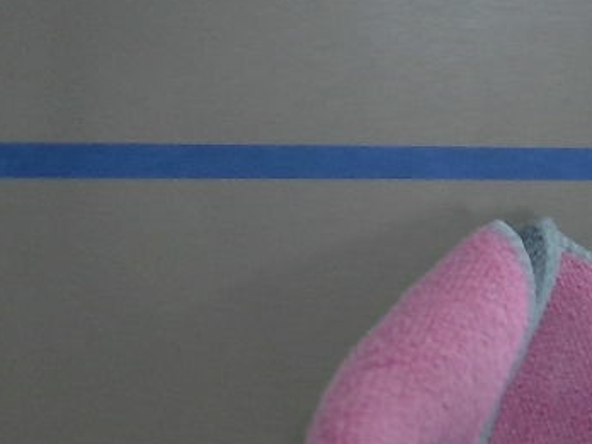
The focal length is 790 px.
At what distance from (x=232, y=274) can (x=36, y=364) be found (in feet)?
0.178

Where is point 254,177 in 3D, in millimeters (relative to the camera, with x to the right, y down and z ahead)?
(-12, -12, 223)

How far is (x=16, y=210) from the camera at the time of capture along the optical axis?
219 mm

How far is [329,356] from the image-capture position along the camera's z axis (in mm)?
213

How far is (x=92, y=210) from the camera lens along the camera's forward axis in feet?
0.721

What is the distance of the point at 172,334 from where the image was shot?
0.213m

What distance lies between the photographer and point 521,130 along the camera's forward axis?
22.9 cm

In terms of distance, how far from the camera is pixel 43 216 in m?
0.219

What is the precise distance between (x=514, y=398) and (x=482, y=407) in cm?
2.0

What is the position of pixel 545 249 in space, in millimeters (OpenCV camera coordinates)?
(70, 8, 216)

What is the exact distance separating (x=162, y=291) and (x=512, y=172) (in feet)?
0.344

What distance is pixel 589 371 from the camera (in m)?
0.209

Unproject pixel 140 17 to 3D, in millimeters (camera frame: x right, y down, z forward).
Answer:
(-45, -59, 232)

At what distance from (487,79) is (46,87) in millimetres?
127

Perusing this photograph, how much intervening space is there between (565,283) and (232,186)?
97 mm

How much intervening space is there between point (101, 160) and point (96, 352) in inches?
2.06

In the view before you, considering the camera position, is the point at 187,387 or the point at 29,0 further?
the point at 29,0

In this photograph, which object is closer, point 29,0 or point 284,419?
point 284,419

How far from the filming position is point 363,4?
9.28 inches

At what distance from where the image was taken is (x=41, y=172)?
22.2cm
